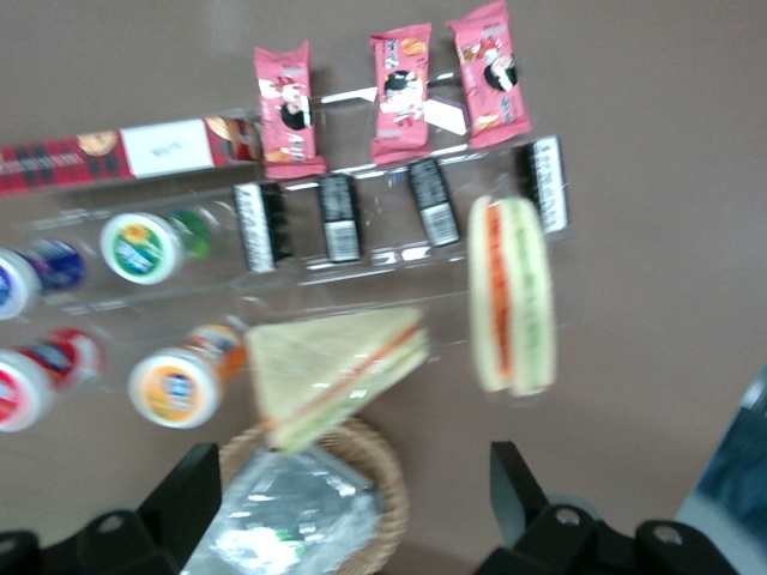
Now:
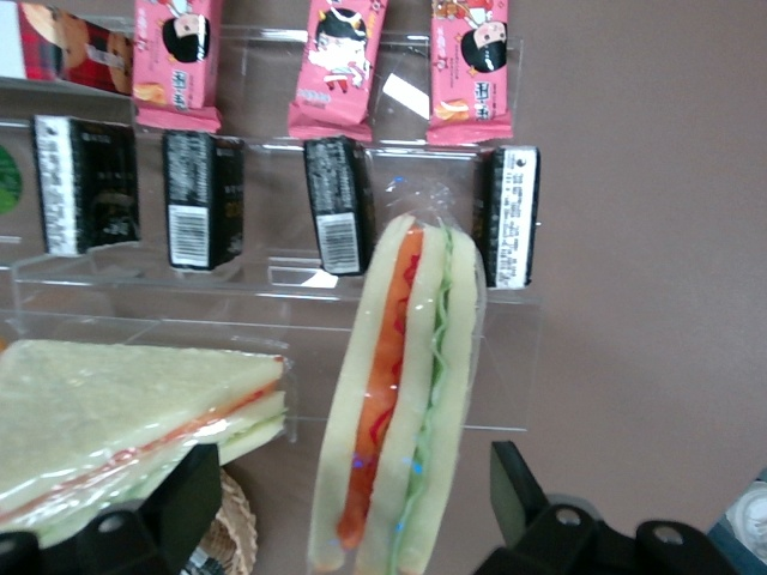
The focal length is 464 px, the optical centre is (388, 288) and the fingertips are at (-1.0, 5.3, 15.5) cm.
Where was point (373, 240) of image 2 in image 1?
[462, 217]
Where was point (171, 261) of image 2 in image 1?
[332, 259]
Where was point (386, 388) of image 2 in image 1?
[501, 296]
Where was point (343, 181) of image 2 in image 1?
[437, 184]
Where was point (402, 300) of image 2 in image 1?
[495, 246]
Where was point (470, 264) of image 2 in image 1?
[531, 216]
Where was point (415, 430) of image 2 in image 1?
[526, 314]
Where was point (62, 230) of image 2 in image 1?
[259, 255]
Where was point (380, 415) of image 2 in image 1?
[503, 311]
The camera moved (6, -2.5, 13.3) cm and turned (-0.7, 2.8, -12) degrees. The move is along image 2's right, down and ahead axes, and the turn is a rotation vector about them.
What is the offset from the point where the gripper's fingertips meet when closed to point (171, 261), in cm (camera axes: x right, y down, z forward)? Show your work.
Same point in image 1: (332, 259)
Lens distortion: small
Corrected for the turn = (332, 259) rotated by (0.7, -2.8, 12) degrees = (317, 240)
Parallax in x = 317 - 171 = 146 px
Pixels from centre = 317 - 388 = -71 px
Depth = (focal length × move right - pixels from centre × move ahead) / parallax = (464 × 6 - (-71) × 13.3) / 146 = (2784 - (-944.3)) / 146 = 3728.3 / 146 = 25.5 cm
Right of the camera = (x - centre x) × depth / focal length = (171 - 388) × 25.5 / 464 = -11.9 cm
Down from the camera = (y - centre y) × depth / focal length = (261 - 288) × 25.5 / 464 = -1.5 cm
Offset = (right, down, depth) - fingertips = (-11.9, -1.5, 25.5) - (-1.0, 5.3, 15.5) = (-10.9, -6.8, 10.0) cm
Would the fingertips close on that exact spot? no
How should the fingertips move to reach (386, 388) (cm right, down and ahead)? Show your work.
Same point in image 1: (501, 296)
Lens distortion: small
Corrected for the turn = (501, 296) rotated by (0.7, -2.8, 12) degrees = (474, 311)
Parallax in x = 474 - 386 = 88 px
Pixels from centre = 474 - 388 = 86 px
Depth = (focal length × move right - pixels from centre × move ahead) / parallax = (464 × 6 - 86 × 13.3) / 88 = (2784 - 1143.8) / 88 = 1640.2 / 88 = 18.6 cm
Right of the camera = (x - centre x) × depth / focal length = (386 - 388) × 18.6 / 464 = -0.1 cm
Down from the camera = (y - centre y) × depth / focal length = (388 - 288) × 18.6 / 464 = 4.0 cm
Offset = (right, down, depth) - fingertips = (-0.1, 4.0, 18.6) - (-1.0, 5.3, 15.5) = (0.9, -1.3, 3.1) cm
Would the fingertips close on that exact spot? no
